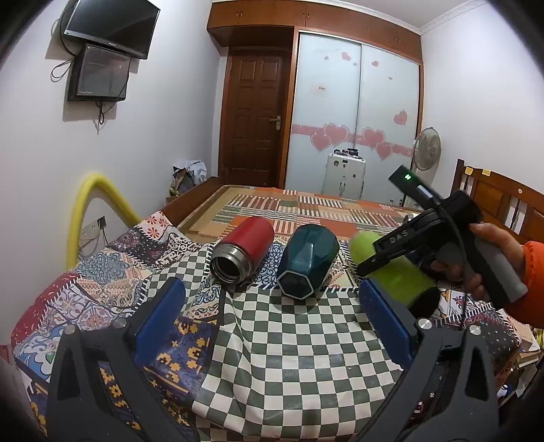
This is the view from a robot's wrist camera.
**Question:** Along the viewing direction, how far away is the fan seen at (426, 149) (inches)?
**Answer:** about 55.7 inches

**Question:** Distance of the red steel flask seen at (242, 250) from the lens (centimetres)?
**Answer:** about 24.4 centimetres

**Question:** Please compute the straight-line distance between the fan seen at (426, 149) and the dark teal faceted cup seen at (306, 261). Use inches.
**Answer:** about 75.4 inches

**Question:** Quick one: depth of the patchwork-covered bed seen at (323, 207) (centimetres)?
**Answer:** about 115.7 centimetres

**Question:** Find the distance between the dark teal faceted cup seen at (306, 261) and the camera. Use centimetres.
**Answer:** about 22.5 centimetres

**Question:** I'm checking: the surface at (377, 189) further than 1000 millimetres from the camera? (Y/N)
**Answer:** Y

